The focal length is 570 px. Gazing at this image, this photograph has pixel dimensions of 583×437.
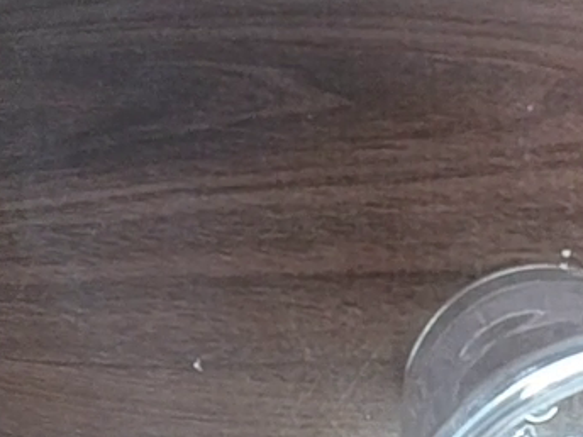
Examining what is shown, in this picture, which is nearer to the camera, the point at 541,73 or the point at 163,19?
the point at 541,73

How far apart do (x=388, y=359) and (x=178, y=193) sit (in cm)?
8.9

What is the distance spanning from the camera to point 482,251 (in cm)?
17.5

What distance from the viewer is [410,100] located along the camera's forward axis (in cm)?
17.8

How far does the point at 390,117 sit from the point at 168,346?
108 mm

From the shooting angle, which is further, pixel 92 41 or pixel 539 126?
pixel 92 41

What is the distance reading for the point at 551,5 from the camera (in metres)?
0.169

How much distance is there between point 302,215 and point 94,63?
0.313 feet

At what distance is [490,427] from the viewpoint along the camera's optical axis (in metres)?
0.085

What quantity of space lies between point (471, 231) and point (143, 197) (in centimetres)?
11.1

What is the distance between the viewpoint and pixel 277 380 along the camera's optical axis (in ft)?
0.617

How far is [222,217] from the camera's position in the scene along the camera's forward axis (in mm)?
190

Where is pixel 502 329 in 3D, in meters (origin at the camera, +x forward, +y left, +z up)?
(0.172, -0.067, -0.036)

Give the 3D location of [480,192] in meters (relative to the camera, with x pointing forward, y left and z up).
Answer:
(0.175, -0.060, 0.009)

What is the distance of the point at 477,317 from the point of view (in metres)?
0.175

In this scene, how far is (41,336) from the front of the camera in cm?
20.3

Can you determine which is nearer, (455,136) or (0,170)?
(455,136)

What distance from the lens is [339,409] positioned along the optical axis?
0.606ft

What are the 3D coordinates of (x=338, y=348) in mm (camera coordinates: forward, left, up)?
(184, -15, -43)

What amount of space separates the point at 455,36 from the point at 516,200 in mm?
58

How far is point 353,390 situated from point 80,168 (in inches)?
4.86
